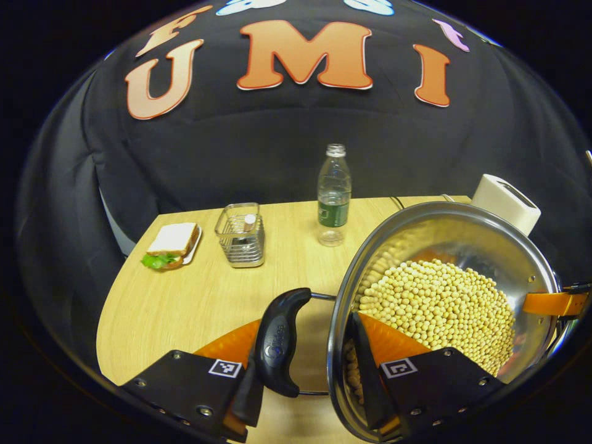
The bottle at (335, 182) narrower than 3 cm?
no

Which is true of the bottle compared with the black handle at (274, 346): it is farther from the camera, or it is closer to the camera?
farther

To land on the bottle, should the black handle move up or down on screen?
up

